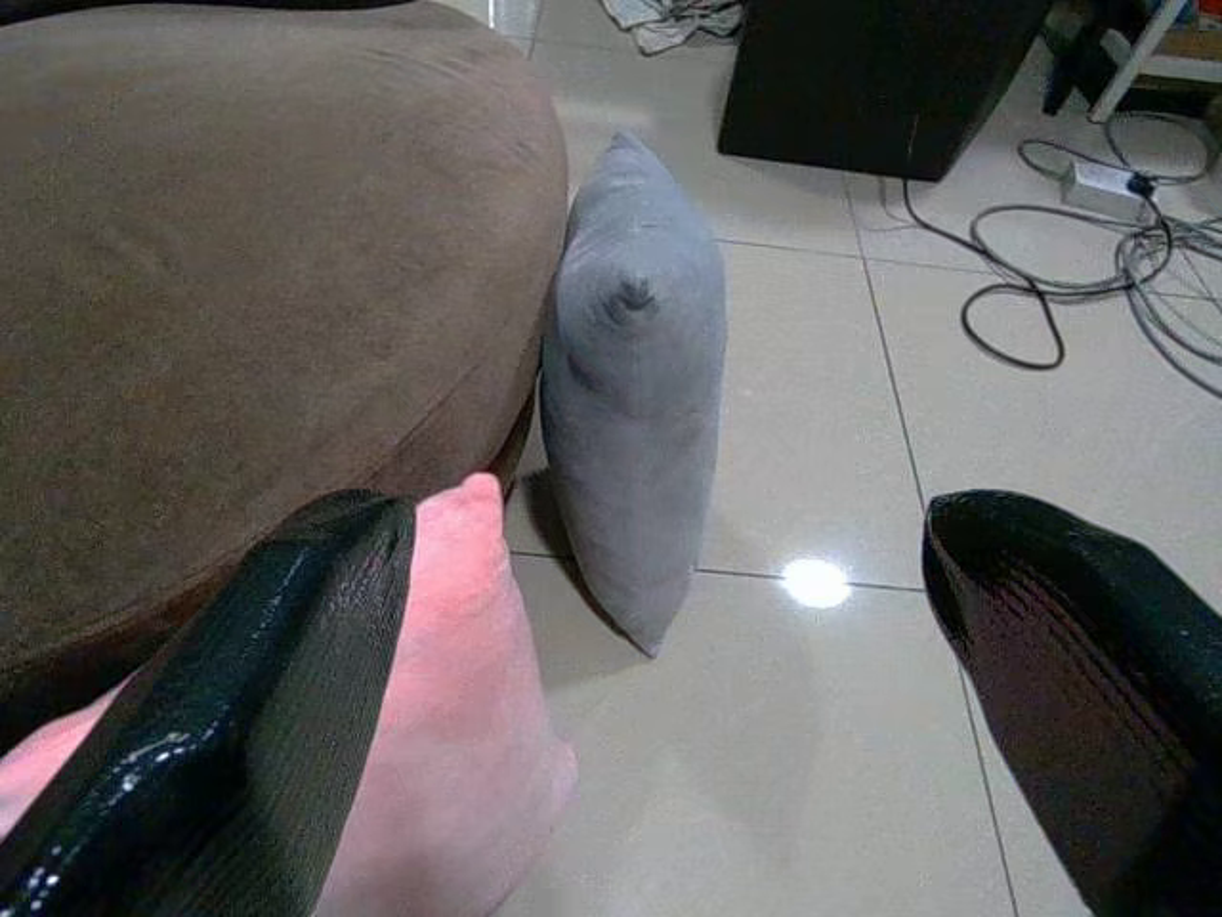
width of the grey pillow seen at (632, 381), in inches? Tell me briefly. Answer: I'd put it at 5.5 in.
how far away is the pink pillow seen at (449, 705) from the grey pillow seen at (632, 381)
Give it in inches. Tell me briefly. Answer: Roughly 9.7 in in a straight line.
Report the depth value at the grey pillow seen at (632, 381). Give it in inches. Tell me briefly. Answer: I'd estimate 21.2 in.
